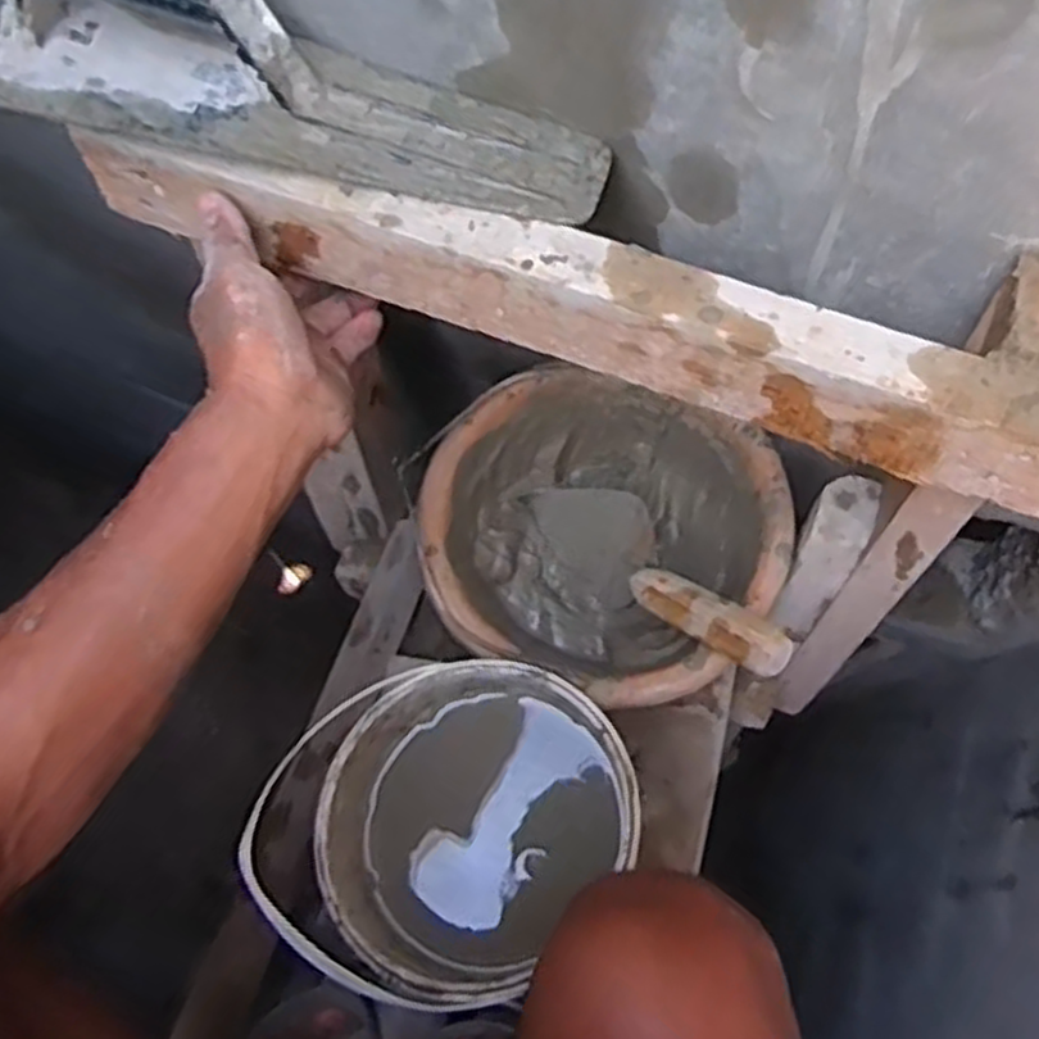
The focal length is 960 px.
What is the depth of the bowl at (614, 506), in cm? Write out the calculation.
Edges: (417, 535), (794, 535)
True size ≈ 28.4 cm
Size in the image = 794 − 417 = 377 px
Depth = focal length × true size / size in the image = 960 × 28.4 / 377 = 72.3 cm
